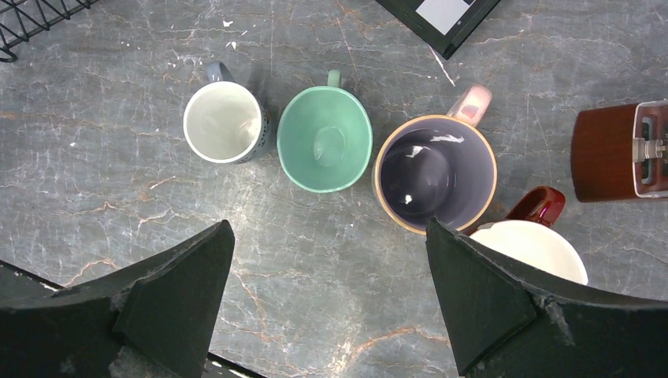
Tell me, which is farther from the gripper's fingertips: the teal cup seen at (323, 137) or the brown metronome?
1) the teal cup
2) the brown metronome
2)
State whether the red handle lies to the right or left of the teal cup seen at (323, 137) as seen in the image.
1) right
2) left
1)
Determine whether the white cup seen at (226, 122) must move left or right to become horizontally centred in the image.
1) right
2) left
1)
